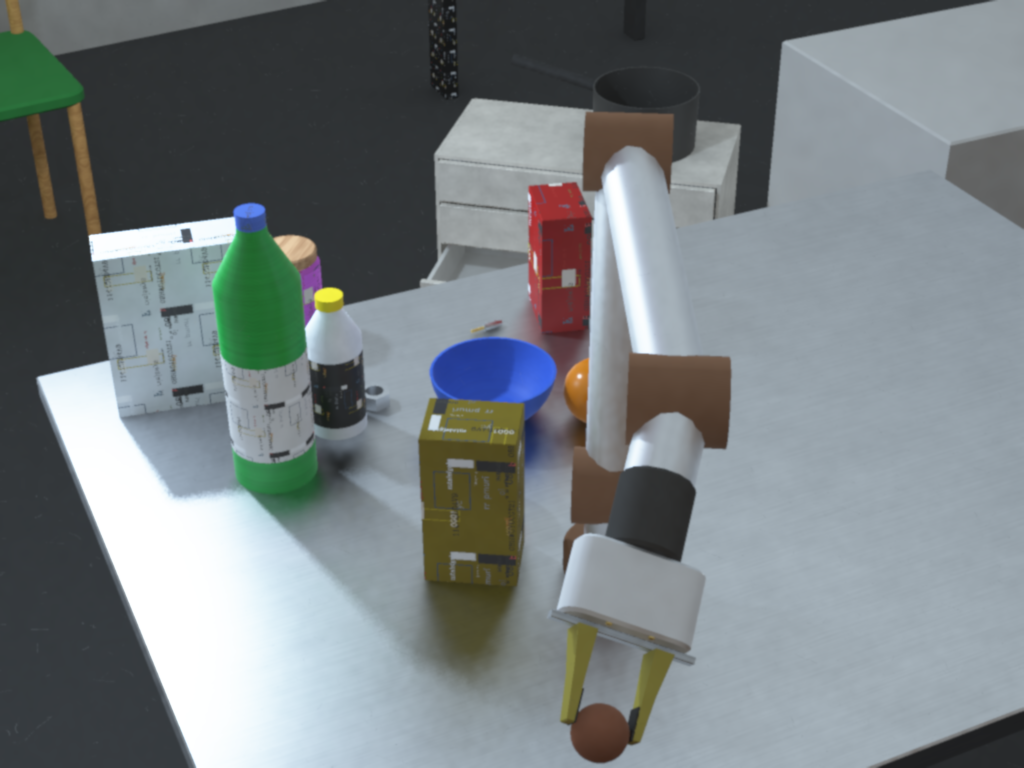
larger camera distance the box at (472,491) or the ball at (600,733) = The box
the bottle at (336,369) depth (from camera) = 5.7 feet
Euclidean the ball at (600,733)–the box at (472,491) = 1.3 feet
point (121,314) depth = 5.8 feet
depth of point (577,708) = 3.8 feet
